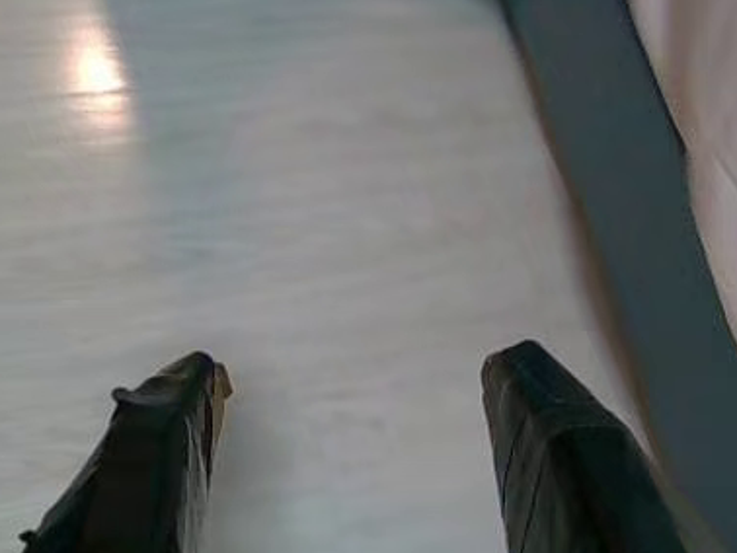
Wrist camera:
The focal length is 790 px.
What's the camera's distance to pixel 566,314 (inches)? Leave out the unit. 31.3
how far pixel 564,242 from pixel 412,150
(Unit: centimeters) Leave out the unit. 18.2
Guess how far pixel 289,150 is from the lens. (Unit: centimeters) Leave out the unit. 83.2
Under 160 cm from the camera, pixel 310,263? Yep.
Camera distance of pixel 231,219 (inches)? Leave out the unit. 31.1
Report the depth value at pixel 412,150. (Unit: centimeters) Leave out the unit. 85.2
